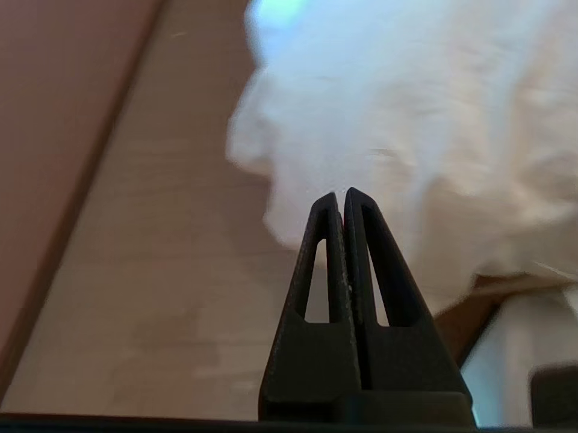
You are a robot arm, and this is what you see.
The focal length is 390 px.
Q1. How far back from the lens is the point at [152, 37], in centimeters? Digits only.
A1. 143.1

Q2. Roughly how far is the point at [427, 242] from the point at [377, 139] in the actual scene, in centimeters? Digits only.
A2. 11.0

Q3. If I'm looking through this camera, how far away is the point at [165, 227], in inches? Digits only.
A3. 36.8

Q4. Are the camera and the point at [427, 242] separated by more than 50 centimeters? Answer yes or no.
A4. no

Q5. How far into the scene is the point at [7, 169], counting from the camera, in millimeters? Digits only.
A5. 824

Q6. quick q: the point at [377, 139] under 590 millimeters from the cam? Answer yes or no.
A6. yes

